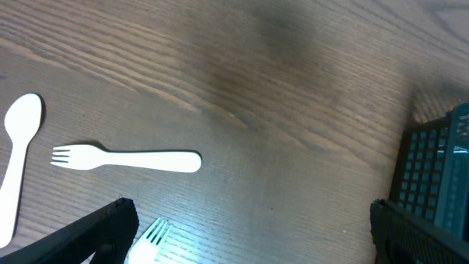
Question: Ignoring left-right and up-down, how far ahead of the fingers along the gripper's axis is the basket at [445, 179]? Measure in centimetres. Don't use digits.
Answer: Twelve centimetres

Question: Ignoring left-right and up-down, how far ahead of the fingers along the gripper's axis is the spoon at [23, 117]? Measure in centimetres. Don't use digits.
Answer: Eighteen centimetres

Question: Ignoring left-right and up-down, how far ahead of the fingers along the gripper's axis is the fork at [82, 157]? Measure in centimetres. Don't use digits.
Answer: Sixteen centimetres

Question: Relative to the gripper, how far over to the left or right is the spoon at [23, 117]? Measure in centimetres. Don't use digits.
Answer: Left: twenty-five centimetres

Question: The fork at [82, 157], relative to the gripper: left side or right side?
Answer: Left

